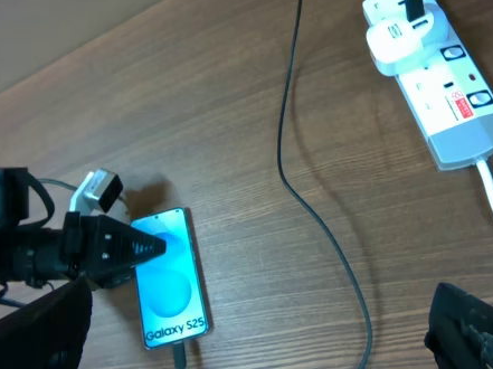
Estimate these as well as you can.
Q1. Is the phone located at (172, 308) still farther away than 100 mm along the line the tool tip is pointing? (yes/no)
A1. yes

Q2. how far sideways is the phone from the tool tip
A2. left: 96 mm

